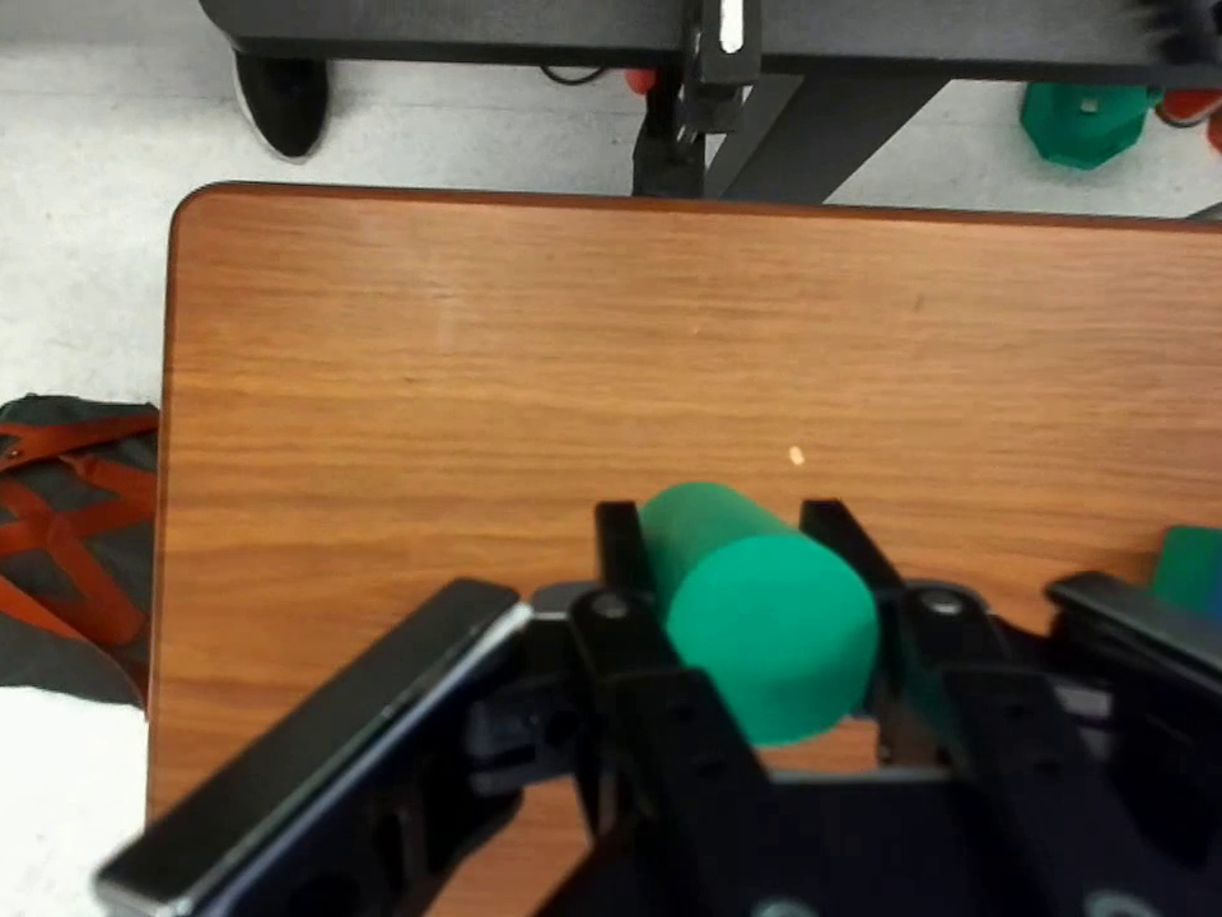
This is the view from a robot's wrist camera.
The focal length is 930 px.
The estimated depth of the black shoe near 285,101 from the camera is 970 millimeters.
